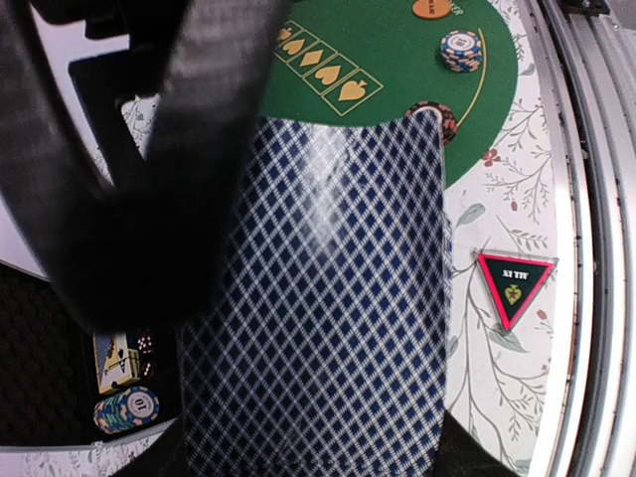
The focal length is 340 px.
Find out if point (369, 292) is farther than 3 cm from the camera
Yes.

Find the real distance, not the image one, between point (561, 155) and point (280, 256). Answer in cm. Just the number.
29.3

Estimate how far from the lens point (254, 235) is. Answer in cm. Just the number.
6.9

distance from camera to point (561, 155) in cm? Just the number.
24.0

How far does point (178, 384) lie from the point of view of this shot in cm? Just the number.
27.9

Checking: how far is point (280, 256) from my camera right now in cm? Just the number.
6.7

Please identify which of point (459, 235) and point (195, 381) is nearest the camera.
point (195, 381)

